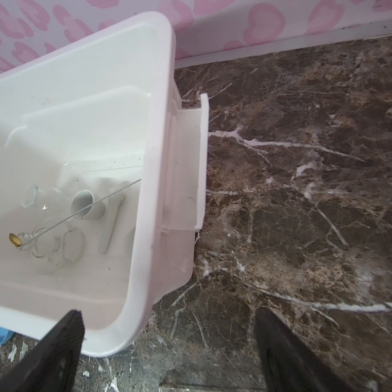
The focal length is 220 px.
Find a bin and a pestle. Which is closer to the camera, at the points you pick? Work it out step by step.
Bin: at (150, 170), depth ~ 13.9 cm
Pestle: at (111, 224), depth ~ 34.2 cm
Comparison: 13.9 < 34.2
Answer: bin
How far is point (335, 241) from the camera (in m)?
0.23
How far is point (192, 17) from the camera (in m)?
0.34
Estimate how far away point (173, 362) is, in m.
0.26
